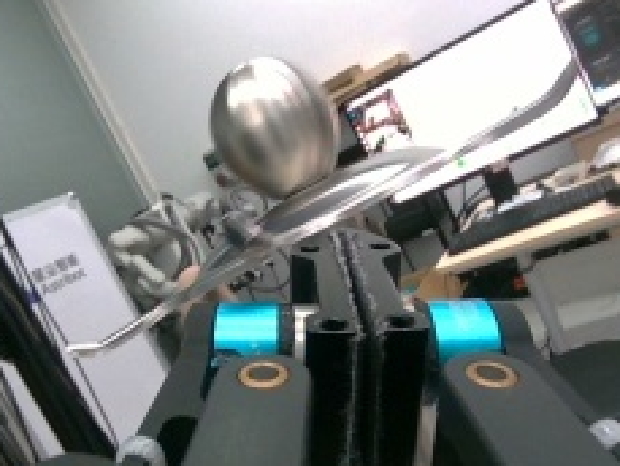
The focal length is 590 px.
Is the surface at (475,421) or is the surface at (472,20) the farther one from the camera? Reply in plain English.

As for the surface at (475,421) and the surface at (472,20), the farther away is the surface at (472,20).

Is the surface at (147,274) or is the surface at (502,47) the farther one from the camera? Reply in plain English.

As for the surface at (147,274) and the surface at (502,47), the farther away is the surface at (147,274).

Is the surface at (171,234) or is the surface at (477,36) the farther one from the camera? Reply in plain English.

As for the surface at (171,234) and the surface at (477,36), the farther away is the surface at (171,234).

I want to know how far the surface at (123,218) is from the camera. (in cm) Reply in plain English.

The camera sees the surface at (123,218) at a depth of 365 centimeters.

